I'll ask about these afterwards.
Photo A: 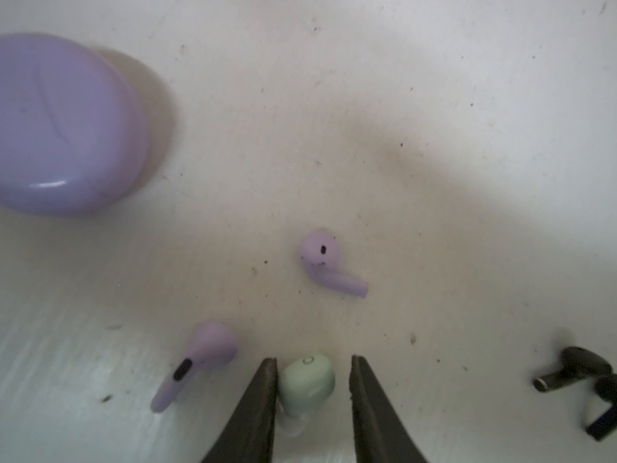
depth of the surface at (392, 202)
11.4 cm.
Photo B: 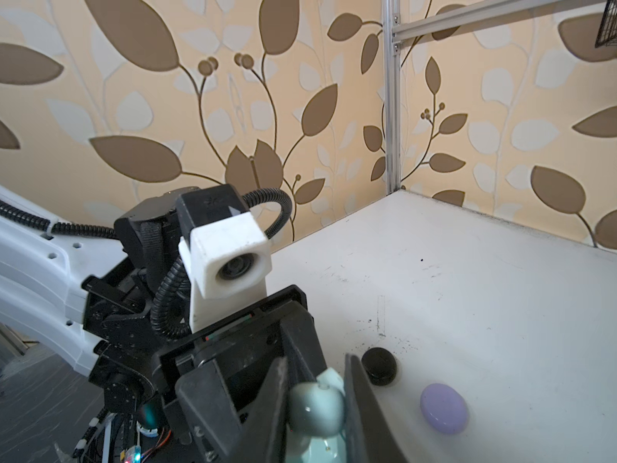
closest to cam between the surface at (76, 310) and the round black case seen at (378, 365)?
The surface at (76, 310).
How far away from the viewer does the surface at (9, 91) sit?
41.0 cm.
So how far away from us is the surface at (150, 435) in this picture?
32.0 cm.
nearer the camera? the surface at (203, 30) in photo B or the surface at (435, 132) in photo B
The surface at (203, 30) in photo B.
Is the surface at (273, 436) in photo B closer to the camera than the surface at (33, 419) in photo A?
Yes.
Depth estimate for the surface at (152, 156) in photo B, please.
53.2 cm.
